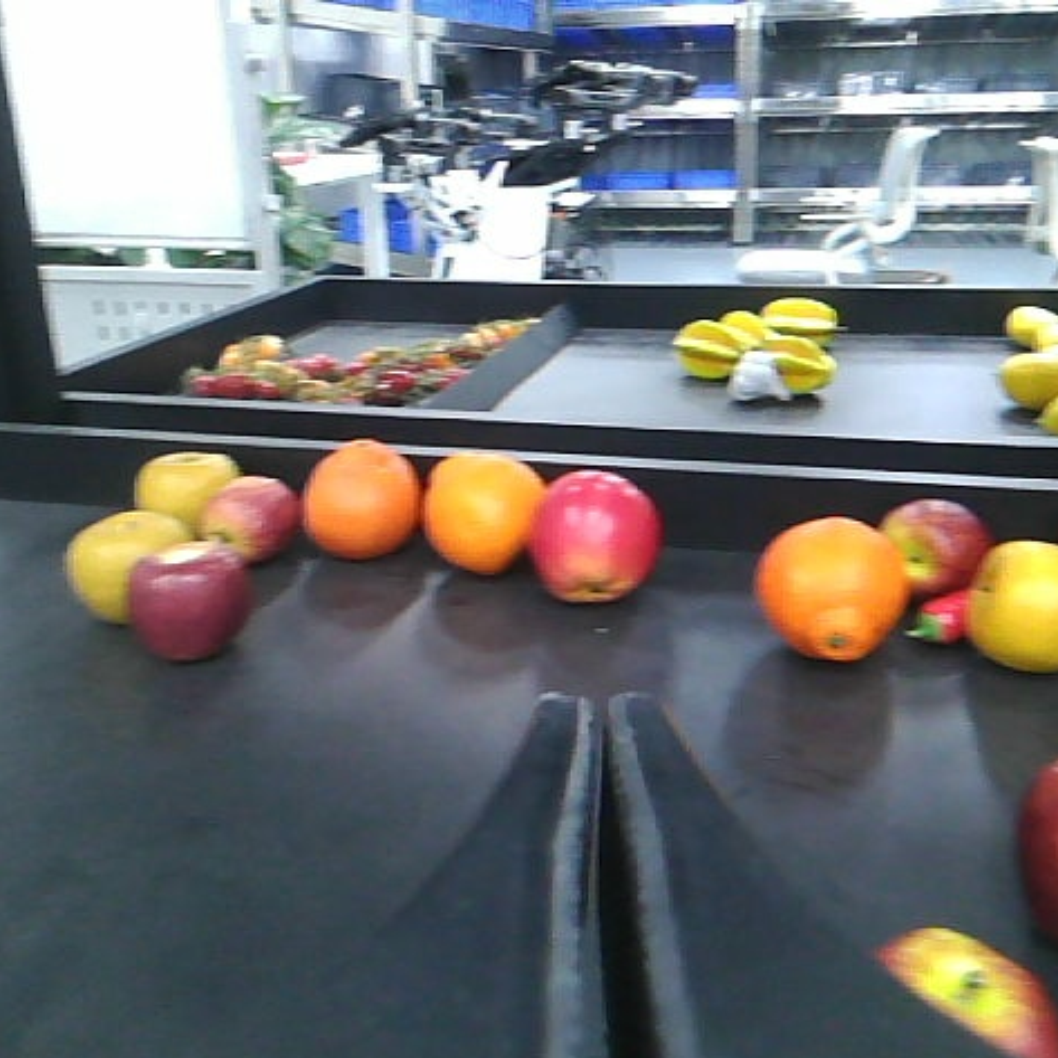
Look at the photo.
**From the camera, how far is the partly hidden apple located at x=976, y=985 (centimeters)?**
36.5

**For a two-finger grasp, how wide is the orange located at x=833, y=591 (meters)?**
0.092

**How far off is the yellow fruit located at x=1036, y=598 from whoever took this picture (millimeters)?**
671

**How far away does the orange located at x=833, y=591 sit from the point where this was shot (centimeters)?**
69.1

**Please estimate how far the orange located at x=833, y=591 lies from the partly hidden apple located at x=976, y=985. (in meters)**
0.343

